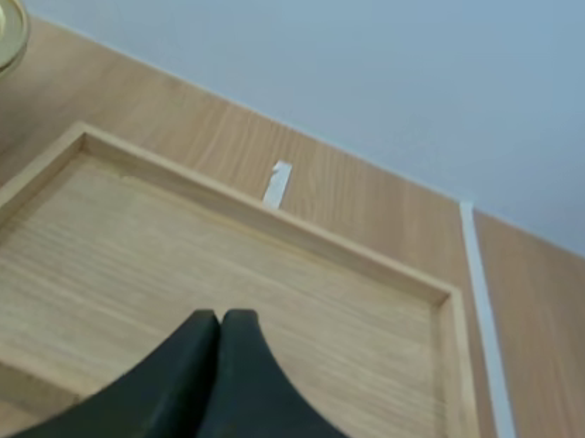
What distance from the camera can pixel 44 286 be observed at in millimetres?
254

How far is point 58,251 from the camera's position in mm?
270

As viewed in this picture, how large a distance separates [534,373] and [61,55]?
0.412 m

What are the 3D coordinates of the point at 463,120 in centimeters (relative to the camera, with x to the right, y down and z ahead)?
(13.9, -8.1, 44.4)

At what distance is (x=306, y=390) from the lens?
10.58 inches

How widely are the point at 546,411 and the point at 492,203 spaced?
200 mm

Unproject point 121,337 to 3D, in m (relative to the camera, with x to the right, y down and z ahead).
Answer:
(-0.078, 0.054, 0.251)

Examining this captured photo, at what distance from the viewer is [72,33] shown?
1.473 feet

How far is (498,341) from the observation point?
14.43 inches

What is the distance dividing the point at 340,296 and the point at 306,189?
110 mm

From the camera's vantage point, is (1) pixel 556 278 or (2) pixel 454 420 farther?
(1) pixel 556 278

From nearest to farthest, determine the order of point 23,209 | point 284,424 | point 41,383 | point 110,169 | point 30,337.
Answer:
point 284,424 < point 41,383 < point 30,337 < point 23,209 < point 110,169

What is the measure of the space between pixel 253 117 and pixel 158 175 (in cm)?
15.1

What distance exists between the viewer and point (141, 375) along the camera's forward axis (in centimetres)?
8.4

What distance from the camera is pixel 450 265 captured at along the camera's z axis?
0.411 metres

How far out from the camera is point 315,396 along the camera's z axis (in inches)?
10.56

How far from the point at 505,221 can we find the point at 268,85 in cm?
24.4

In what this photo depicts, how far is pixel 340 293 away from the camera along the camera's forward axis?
32.9 centimetres

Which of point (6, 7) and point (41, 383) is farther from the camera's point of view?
point (6, 7)

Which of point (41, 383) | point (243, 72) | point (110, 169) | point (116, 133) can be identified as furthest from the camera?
point (243, 72)

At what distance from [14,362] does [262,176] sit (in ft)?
0.749

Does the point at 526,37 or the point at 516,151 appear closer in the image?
the point at 526,37

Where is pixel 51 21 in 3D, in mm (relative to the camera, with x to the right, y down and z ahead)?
(-205, -168, 450)
